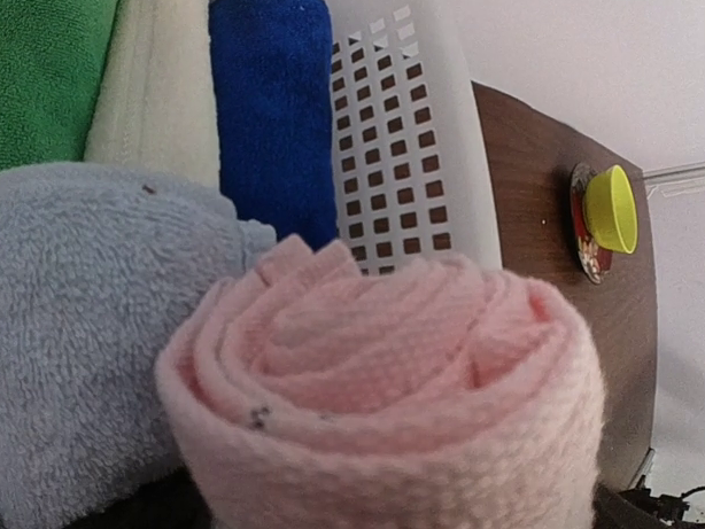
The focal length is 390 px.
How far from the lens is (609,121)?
438mm

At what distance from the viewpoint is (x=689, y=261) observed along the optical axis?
68.8cm

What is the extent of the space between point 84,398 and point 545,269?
40.1 cm

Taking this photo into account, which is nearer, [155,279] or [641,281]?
[155,279]

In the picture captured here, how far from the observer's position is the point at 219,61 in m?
0.13

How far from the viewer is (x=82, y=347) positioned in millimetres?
67

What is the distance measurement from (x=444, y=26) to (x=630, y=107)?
42.1cm

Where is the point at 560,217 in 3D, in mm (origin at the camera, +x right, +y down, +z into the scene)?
(242, -56, 404)

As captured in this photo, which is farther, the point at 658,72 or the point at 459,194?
the point at 658,72

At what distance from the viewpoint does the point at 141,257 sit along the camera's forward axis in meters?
0.08

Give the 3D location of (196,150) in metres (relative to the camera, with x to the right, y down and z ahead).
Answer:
(-0.051, -0.038, 0.117)

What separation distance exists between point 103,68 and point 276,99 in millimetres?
67

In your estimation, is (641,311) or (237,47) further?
(641,311)

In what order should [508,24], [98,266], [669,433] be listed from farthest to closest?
1. [669,433]
2. [508,24]
3. [98,266]

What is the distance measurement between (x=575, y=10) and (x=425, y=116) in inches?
7.81

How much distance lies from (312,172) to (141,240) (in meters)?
0.08

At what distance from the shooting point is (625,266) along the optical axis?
0.55 meters

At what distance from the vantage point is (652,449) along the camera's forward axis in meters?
0.74

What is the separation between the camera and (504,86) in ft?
1.13

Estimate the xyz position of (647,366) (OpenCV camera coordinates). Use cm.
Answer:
(63.2, 21.7, 64.4)

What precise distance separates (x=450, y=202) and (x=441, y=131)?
0.03 m

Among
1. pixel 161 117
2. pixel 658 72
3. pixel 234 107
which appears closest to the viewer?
pixel 161 117

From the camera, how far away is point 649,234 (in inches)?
27.54
